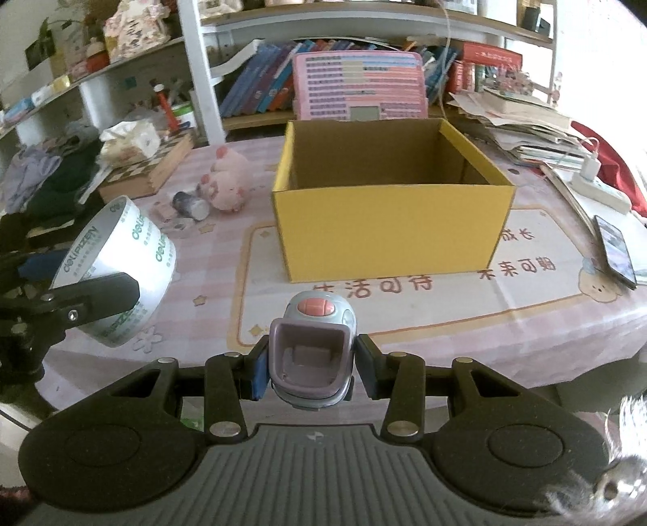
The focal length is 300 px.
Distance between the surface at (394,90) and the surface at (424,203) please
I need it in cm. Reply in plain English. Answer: Just about 52.6 centimetres.
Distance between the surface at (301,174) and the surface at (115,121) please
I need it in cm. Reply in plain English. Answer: Just about 80.8 centimetres.
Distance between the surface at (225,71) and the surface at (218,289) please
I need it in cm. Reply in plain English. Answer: Just about 58.3 centimetres.
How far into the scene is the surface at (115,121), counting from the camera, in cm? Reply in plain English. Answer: Roughly 78.0 centimetres from the viewpoint.
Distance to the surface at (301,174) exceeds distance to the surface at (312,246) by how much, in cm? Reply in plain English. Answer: About 16.7 centimetres.
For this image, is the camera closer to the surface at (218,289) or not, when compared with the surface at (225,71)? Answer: Yes.
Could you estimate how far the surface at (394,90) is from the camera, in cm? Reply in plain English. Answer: Its depth is about 62.2 centimetres.
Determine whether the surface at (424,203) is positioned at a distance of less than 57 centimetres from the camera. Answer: Yes.
